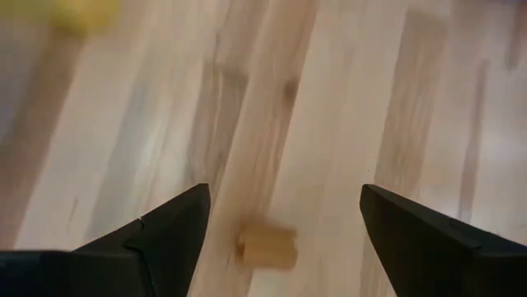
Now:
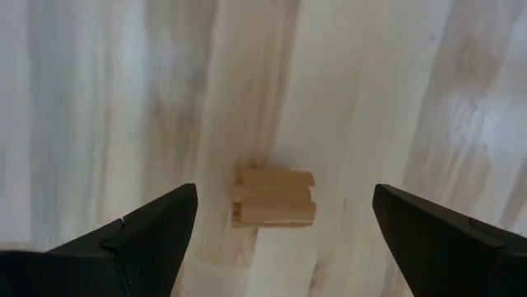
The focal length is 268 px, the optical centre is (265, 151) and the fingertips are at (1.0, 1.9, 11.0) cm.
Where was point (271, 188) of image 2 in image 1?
[266, 236]
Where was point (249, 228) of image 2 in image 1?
[247, 270]
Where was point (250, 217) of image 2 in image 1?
[249, 258]
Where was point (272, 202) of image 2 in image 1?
[267, 246]
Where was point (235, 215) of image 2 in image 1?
[239, 255]
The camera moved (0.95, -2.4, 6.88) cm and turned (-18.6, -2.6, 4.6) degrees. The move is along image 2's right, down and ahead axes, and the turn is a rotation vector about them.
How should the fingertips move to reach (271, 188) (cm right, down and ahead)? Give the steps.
In image 1: (266, 236)
Lens distortion: small
Without the rotation = (266, 236) rotated by (18.6, 2.6, -4.6) degrees = (281, 146)
Disparity in y = 146 - 188 = -42 px
Pixels from centre = 146 - 151 = -5 px
Depth = (focal length * move down - pixels from centre * move ahead) / disparity = (268 * (-2.4) - (-5) * 6.88) / (-42) = (-643.2 - (-34.4)) / (-42) = -608.8 / (-42) = 14.5 cm
Right of the camera = (x - centre x) * depth / focal length = (271 - 265) * 14.5 / 268 = 0.3 cm
Down from the camera = (y - centre y) * depth / focal length = (188 - 151) * 14.5 / 268 = 2.0 cm
From the fingertips = (right, down, depth) - fingertips = (0.3, 2.0, 14.5) - (1.0, 1.9, 11.0) = (-0.7, 0.1, 3.5) cm
Would the fingertips close on that exact spot? no
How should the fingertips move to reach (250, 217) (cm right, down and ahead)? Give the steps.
In image 1: (249, 258)
Lens distortion: small
Without the rotation = (249, 258) rotated by (18.6, 2.6, -4.6) degrees = (267, 166)
Disparity in y = 166 - 217 = -51 px
Pixels from centre = 166 - 151 = 15 px
Depth = (focal length * move down - pixels from centre * move ahead) / disparity = (268 * (-2.4) - 15 * 6.88) / (-51) = (-643.2 - 103.2) / (-51) = -746.4 / (-51) = 14.6 cm
Right of the camera = (x - centre x) * depth / focal length = (250 - 265) * 14.6 / 268 = -0.8 cm
Down from the camera = (y - centre y) * depth / focal length = (217 - 151) * 14.6 / 268 = 3.6 cm
From the fingertips = (right, down, depth) - fingertips = (-0.8, 3.6, 14.6) - (1.0, 1.9, 11.0) = (-1.8, 1.7, 3.6) cm
Would the fingertips close on that exact spot? no
